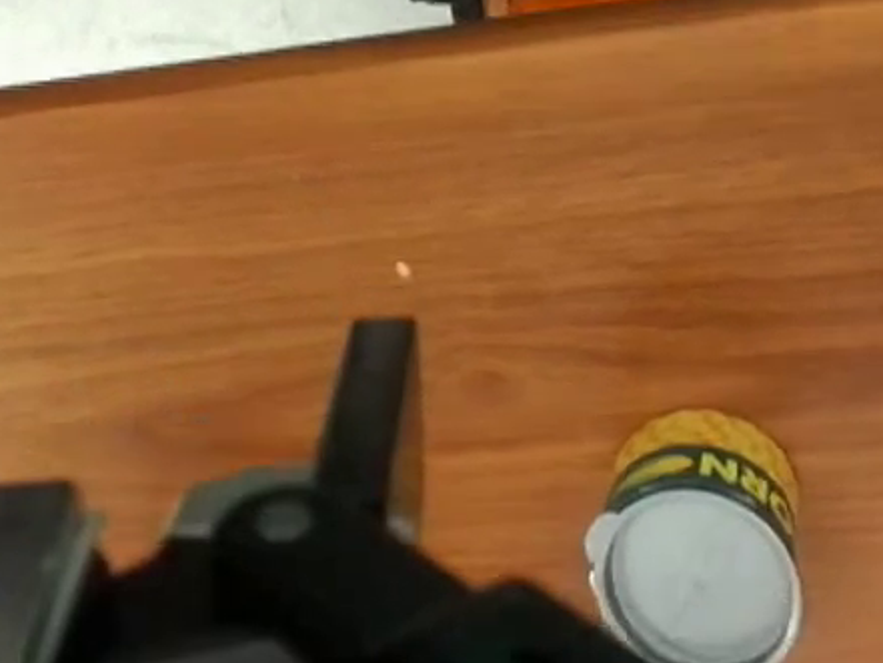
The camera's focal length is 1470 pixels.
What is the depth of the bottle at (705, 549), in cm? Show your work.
Actual span ≈ 6.7 cm
Edge pixels: (585, 557), (797, 543)
Apparent span = √((797 - 585)² + (557 - 543)²) = 212 px
Depth = focal length · actual span / apparent span = 1470 · 6.7 / 212 = 46.5 cm
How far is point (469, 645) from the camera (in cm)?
9.2
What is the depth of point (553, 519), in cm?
52.4
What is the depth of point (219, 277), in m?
0.52
